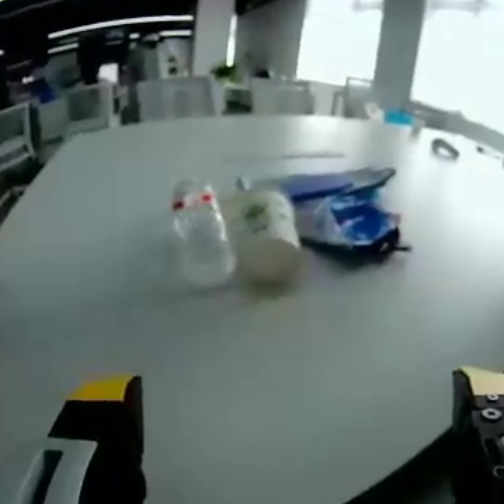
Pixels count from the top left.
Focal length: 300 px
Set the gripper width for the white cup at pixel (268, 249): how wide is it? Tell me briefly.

About 5.4 centimetres across.

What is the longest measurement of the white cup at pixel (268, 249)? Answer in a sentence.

It's 9.5 centimetres long.

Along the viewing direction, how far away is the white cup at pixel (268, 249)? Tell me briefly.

25.6 centimetres from the camera.

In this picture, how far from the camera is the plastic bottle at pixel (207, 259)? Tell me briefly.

Approximately 26.0 centimetres.

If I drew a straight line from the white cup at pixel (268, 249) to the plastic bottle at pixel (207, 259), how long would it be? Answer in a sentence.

It's about 5.7 centimetres.

